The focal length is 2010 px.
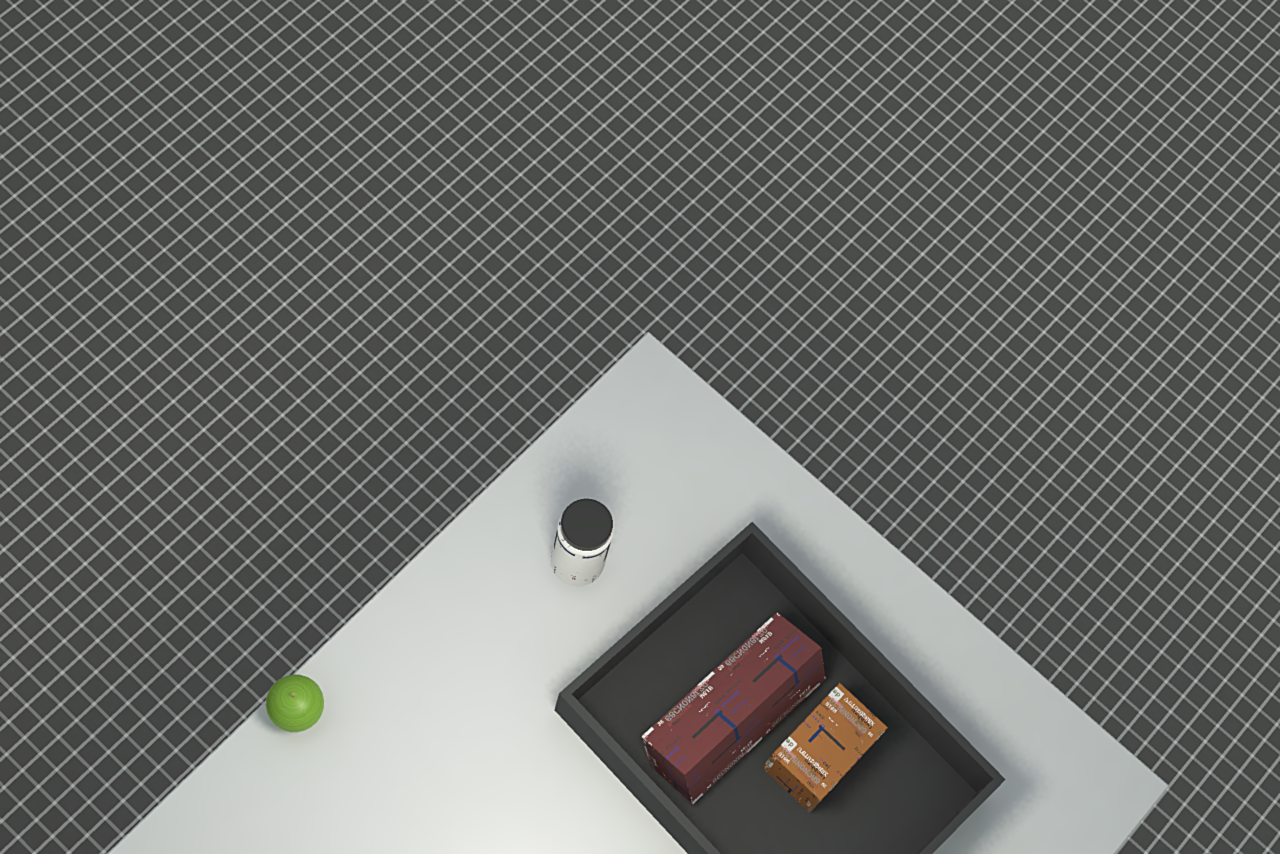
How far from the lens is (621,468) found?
237.2 cm

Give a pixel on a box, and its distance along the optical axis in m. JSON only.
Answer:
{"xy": [824, 747], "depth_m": 2.199}

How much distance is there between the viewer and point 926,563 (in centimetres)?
317.4

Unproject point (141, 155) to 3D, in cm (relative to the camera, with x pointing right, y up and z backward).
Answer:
(-81.9, 44.6, -329.5)

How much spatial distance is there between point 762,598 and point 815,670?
125mm

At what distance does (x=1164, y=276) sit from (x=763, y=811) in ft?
5.132

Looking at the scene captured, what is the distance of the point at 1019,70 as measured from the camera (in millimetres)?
3545

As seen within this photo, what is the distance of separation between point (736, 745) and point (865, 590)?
0.268 meters

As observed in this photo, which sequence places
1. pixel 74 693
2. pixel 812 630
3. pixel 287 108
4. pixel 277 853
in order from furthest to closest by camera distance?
pixel 287 108 > pixel 74 693 > pixel 812 630 > pixel 277 853

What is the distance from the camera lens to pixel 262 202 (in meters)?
3.287

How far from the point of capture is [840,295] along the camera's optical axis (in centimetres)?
333.7

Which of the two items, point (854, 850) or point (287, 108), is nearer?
point (854, 850)

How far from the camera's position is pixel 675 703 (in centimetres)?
226.9

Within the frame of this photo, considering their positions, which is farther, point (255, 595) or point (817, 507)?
point (255, 595)

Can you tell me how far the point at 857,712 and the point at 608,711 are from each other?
0.279m

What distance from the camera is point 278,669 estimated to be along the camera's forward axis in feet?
9.835

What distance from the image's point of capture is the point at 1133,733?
10.187ft

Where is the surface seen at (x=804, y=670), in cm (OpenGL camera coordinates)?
(18.2, -27.0, -222.0)
